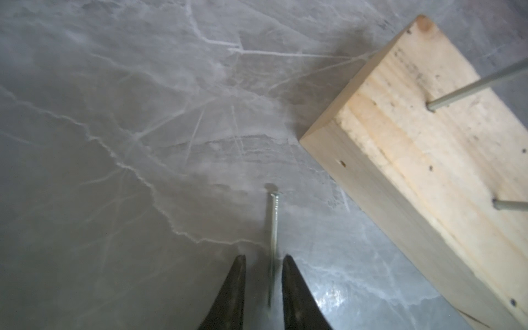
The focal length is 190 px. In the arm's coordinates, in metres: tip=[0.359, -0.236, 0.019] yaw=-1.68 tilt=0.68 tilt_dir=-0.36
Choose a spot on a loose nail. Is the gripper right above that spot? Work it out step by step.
Loose nail: at (273, 226)
Going straight down, the gripper lands at: (260, 263)
Error right in the picture ≈ 0.008 m
Error up in the picture ≈ 0.019 m
Picture right, in the arm's axes = (cos(yaw), sin(yaw)) = (cos(-1.68), sin(-1.68)) = (-0.109, -0.994)
Picture up, in the arm's axes = (-sin(yaw), cos(yaw)) = (0.994, -0.109)
Move = error right × picture right + error up × picture up = 0.008 × (-0.109, -0.994) + 0.019 × (0.994, -0.109) = (0.018, -0.010) m
Target = tip + move = (0.359, -0.236) + (0.018, -0.010) = (0.377, -0.246) m
Distance to move = √(0.018² + (-0.010)²) = 0.021 m
Lined up (within 0.02 m)? 0.021 ≥ 0.02, so no
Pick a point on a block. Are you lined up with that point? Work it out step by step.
Block: at (429, 159)
Going straight down, the gripper lands at: (260, 263)
Error right in the picture ≈ 0.069 m
Error up in the picture ≈ 0.049 m
Picture right, in the arm's axes = (cos(yaw), sin(yaw)) = (cos(-1.68), sin(-1.68)) = (-0.109, -0.994)
Picture up, in the arm's axes = (-sin(yaw), cos(yaw)) = (0.994, -0.109)
Move = error right × picture right + error up × picture up = 0.069 × (-0.109, -0.994) + 0.049 × (0.994, -0.109) = (0.041, -0.074) m
Target = tip + move = (0.359, -0.236) + (0.041, -0.074) = (0.400, -0.310) m
Distance to move = √(0.041² + (-0.074)²) = 0.085 m
Lined up (within 0.02 m)? 0.085 ≥ 0.02, so no
